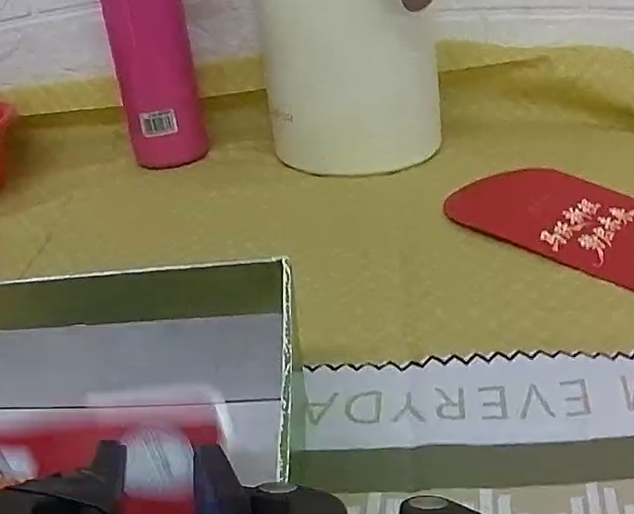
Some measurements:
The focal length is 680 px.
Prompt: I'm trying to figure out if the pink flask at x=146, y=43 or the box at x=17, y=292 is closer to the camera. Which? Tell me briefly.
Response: The box is in front.

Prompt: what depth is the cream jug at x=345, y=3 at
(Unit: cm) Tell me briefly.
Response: Estimated at 43.8 centimeters.

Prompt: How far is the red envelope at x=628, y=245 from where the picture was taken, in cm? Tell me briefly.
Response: I'd say 37.0 centimeters.

